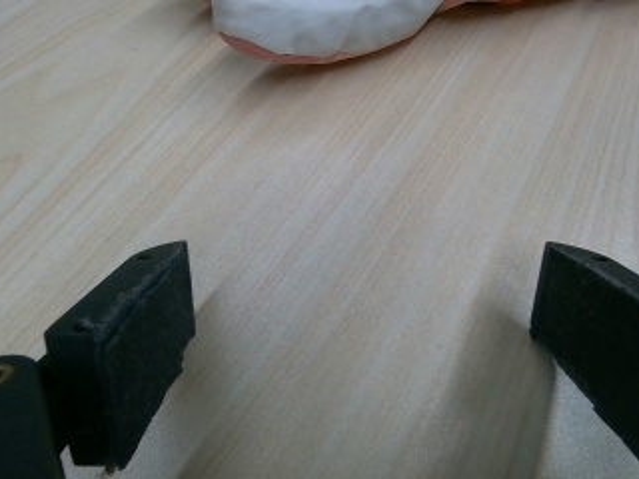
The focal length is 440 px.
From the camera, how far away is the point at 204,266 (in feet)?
0.37

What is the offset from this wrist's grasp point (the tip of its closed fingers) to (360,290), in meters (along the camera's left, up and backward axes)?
(0.001, -0.005, 0.004)

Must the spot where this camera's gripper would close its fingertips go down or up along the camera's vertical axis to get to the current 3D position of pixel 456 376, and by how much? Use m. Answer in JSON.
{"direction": "down", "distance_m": 0.024}

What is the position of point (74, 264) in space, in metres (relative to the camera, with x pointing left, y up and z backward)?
(0.063, -0.006, -0.113)

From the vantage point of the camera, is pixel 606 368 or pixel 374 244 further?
pixel 374 244

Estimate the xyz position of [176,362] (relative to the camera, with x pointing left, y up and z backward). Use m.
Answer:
(0.027, -0.023, -0.082)

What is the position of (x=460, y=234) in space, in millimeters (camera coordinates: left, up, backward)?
(-38, 1, -116)

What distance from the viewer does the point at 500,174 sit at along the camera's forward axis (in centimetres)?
12.6

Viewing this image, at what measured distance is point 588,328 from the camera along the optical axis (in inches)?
2.91

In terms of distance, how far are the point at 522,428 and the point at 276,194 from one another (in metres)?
0.08

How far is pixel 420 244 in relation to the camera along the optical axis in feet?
0.38

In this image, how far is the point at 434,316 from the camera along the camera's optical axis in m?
0.11

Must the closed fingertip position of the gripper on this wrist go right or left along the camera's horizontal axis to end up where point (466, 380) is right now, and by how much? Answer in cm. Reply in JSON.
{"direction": "right", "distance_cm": 2.3}

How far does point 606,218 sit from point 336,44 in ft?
0.30

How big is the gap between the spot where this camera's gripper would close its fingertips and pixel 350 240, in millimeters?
8

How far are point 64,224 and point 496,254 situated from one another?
11.6cm

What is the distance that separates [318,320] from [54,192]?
0.274 feet

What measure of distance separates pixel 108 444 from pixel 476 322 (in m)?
0.08

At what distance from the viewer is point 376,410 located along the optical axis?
0.10 meters

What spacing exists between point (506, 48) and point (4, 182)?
0.544ft

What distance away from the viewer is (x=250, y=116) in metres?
0.14

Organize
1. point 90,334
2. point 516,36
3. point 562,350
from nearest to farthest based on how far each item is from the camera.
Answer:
1. point 90,334
2. point 562,350
3. point 516,36

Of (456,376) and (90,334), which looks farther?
(456,376)

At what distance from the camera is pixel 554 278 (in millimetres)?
82

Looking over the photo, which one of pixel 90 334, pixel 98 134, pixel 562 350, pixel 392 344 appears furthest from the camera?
pixel 98 134

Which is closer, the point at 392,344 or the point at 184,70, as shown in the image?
the point at 392,344

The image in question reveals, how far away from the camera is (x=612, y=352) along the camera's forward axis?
0.07 m
